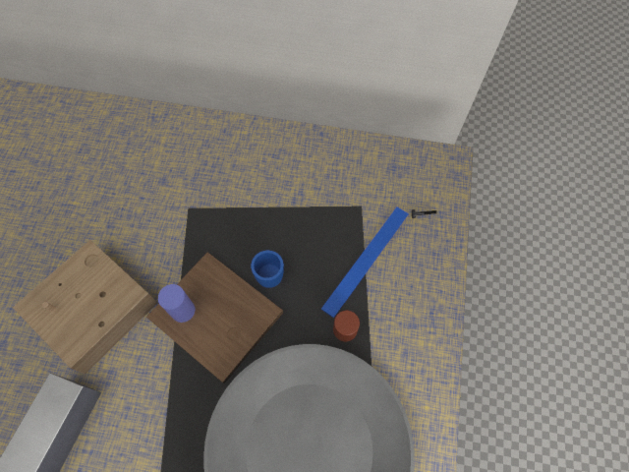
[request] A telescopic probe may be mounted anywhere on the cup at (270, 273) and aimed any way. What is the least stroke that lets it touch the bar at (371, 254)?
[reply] Approximately 0.074 m.
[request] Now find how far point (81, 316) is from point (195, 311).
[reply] Approximately 0.153 m.
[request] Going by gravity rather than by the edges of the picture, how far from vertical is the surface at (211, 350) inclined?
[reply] Approximately 90 degrees.
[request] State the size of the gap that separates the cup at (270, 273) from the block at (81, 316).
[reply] Approximately 0.148 m.
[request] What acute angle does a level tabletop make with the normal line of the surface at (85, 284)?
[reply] Approximately 90 degrees.
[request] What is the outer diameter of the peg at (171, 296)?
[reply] Approximately 0.035 m.
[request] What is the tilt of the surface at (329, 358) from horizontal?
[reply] Approximately 40 degrees.
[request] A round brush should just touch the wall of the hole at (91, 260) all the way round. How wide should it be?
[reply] Approximately 0.020 m.
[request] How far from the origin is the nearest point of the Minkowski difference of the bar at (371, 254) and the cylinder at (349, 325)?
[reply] Approximately 0.007 m.
